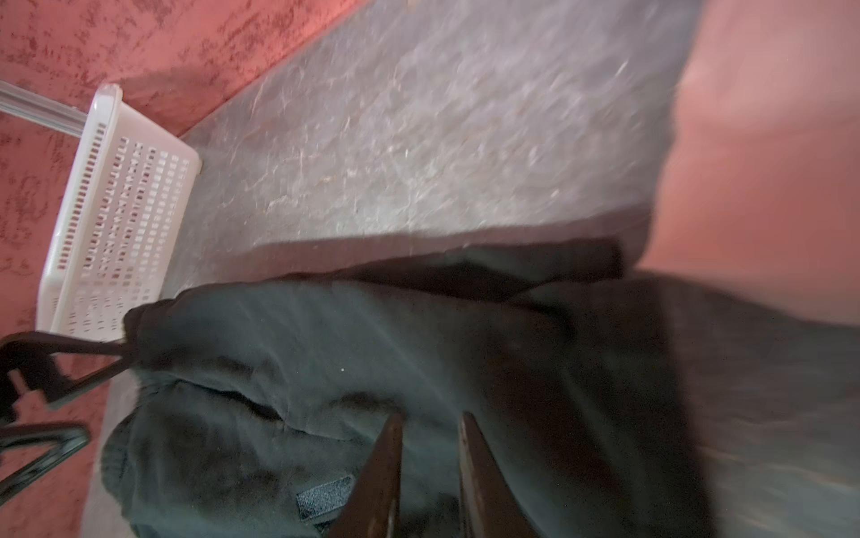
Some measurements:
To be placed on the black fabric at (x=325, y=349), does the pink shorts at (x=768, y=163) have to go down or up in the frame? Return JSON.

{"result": "down"}

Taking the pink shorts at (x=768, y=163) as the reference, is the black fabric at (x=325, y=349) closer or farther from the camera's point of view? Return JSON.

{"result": "farther"}

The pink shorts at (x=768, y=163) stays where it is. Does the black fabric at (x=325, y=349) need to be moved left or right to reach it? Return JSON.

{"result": "right"}

